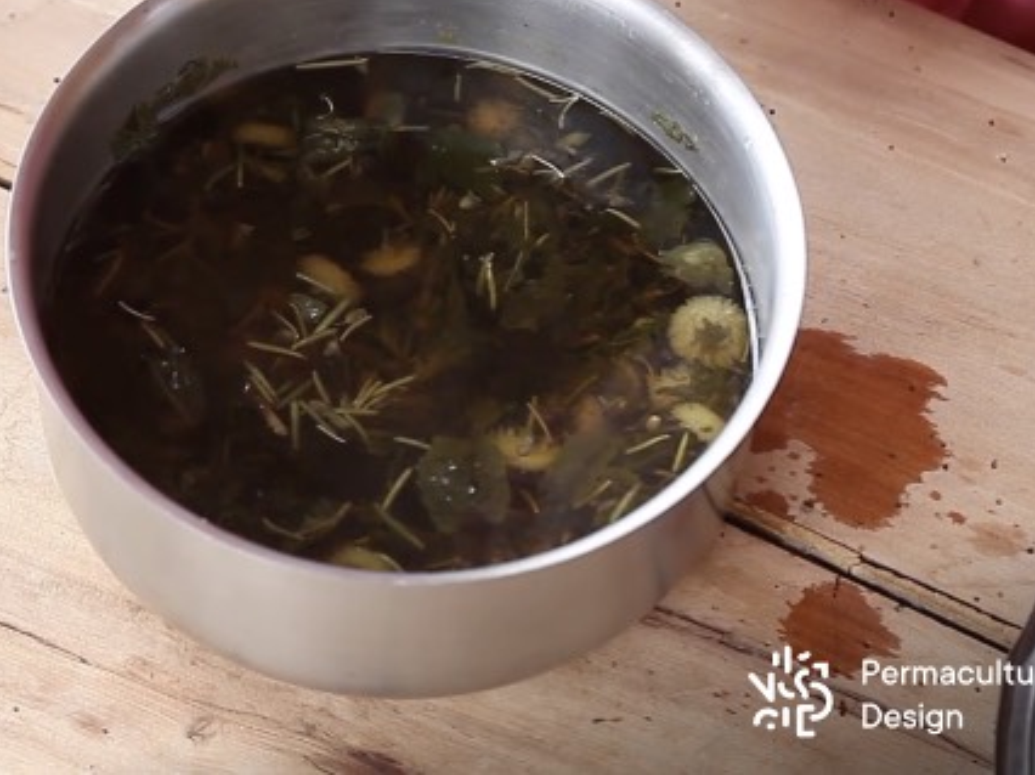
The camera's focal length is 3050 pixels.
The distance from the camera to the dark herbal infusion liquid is 69.1 cm.
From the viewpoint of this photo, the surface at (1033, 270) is 74.9 cm away.
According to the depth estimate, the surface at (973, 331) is 73.8 cm from the camera.
